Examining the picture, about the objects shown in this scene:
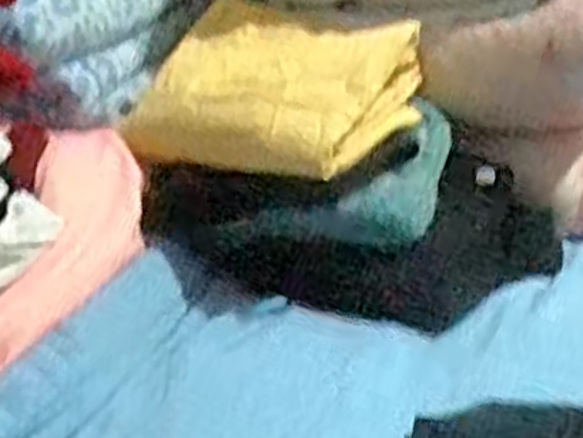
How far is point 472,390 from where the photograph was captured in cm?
69.8

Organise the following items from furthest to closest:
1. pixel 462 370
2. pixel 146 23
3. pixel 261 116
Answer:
pixel 146 23
pixel 261 116
pixel 462 370

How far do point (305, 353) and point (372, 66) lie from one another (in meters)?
0.249

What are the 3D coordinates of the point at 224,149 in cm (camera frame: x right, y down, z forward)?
(-5.6, -5.9, 82.0)

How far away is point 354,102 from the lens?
0.802m

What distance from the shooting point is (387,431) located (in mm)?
670

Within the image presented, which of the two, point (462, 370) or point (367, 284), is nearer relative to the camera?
point (462, 370)

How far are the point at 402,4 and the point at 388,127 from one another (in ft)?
0.578

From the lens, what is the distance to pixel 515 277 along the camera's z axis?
823mm

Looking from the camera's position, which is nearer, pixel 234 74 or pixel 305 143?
pixel 305 143

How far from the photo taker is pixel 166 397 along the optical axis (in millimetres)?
723

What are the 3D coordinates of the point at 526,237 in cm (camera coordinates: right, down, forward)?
(20.5, 1.6, 84.9)

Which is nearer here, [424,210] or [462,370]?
[462,370]

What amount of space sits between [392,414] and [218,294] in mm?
205

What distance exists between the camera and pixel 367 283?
32.02 inches

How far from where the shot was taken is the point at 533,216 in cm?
86.5

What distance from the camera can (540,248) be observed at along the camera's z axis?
2.784ft

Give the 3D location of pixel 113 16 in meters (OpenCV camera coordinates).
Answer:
(-0.174, -0.198, 0.953)

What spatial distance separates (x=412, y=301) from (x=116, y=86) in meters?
0.365

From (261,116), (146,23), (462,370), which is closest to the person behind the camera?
(462,370)

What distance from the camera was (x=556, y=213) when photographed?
2.892 feet

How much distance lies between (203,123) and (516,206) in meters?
0.286

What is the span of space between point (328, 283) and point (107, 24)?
0.339 meters
